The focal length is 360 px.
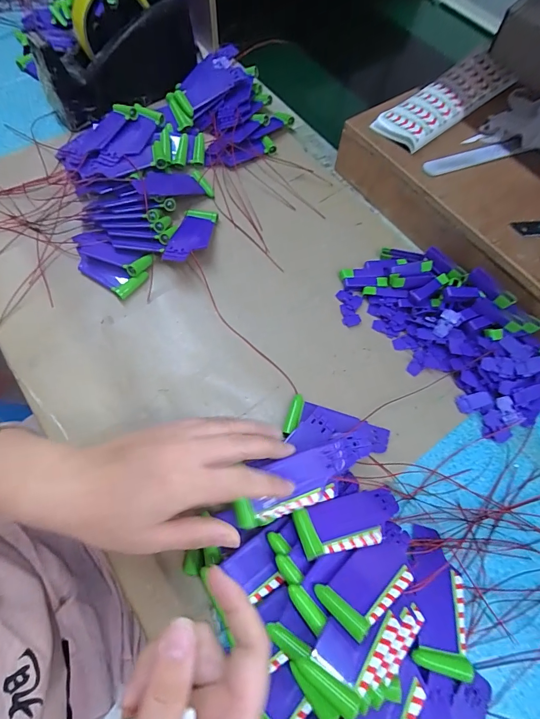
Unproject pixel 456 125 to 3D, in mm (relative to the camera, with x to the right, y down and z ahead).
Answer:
(202, -255, 393)

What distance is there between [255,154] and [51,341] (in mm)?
315

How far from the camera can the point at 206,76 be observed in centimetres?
45.3

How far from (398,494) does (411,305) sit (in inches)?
7.04

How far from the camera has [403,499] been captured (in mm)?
297

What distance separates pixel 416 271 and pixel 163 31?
1.342 ft

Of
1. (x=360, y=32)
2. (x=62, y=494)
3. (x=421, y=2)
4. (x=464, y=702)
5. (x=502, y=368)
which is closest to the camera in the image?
(x=62, y=494)

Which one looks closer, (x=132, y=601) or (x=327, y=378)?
(x=132, y=601)

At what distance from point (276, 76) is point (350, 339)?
0.463 meters

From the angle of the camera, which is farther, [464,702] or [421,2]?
[421,2]

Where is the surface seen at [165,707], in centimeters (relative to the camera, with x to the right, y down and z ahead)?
(-4.5, 15.1, 15.7)

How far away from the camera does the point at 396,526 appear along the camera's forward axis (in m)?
0.284

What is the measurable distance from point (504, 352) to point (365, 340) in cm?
12.1

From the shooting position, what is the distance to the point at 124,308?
363mm

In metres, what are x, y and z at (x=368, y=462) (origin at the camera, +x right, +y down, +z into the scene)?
(0.081, 0.085, 0.298)

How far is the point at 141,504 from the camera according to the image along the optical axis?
21.6 centimetres

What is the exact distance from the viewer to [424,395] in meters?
0.334

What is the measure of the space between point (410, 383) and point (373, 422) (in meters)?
0.055

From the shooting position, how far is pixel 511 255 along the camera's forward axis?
0.327 meters

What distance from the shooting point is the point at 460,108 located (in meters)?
0.389

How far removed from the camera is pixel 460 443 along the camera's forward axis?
12.59 inches

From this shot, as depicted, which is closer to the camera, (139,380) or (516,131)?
(139,380)

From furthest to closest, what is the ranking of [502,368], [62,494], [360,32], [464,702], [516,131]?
[360,32]
[516,131]
[502,368]
[464,702]
[62,494]
